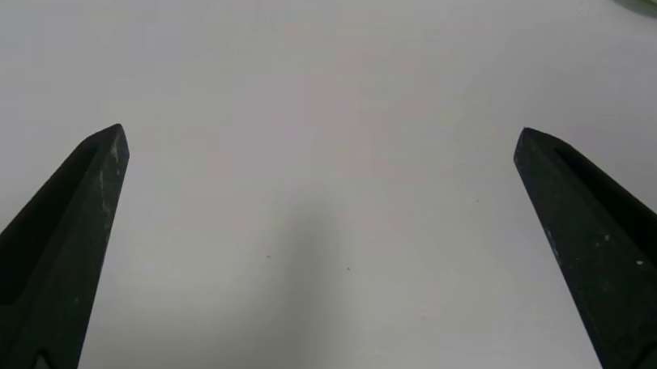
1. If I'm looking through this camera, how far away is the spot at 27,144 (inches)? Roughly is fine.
approximately 9 inches
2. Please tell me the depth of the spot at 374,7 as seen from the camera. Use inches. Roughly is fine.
approximately 10 inches
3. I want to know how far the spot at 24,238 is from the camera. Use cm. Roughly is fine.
approximately 8 centimeters
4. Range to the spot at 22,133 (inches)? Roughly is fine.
approximately 9 inches
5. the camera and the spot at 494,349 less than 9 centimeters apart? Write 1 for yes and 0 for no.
0
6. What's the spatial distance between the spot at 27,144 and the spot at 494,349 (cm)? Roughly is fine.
approximately 22 centimeters
